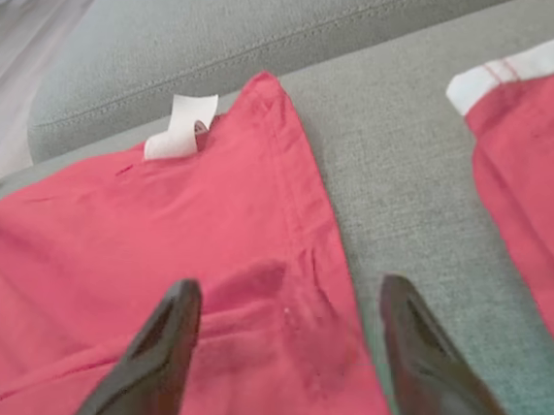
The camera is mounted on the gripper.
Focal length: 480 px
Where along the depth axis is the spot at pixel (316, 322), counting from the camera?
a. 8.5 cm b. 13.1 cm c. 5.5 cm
b. 13.1 cm
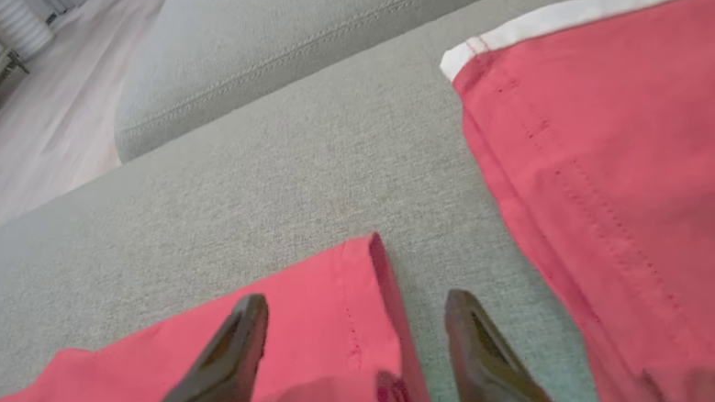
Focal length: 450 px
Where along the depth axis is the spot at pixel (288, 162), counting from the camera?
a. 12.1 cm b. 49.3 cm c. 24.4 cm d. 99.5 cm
c. 24.4 cm
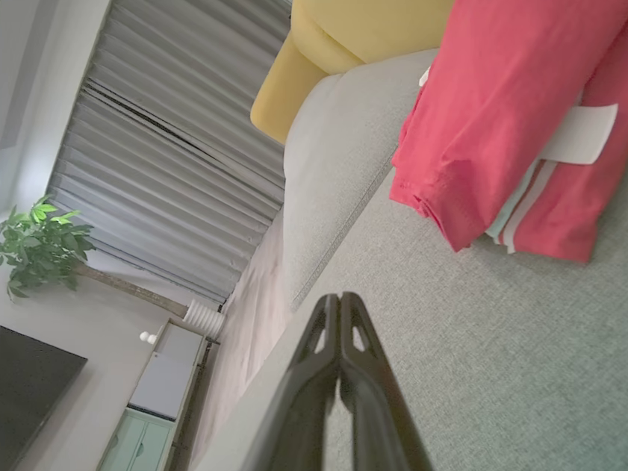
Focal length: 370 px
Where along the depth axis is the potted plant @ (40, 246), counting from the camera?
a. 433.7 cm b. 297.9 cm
b. 297.9 cm
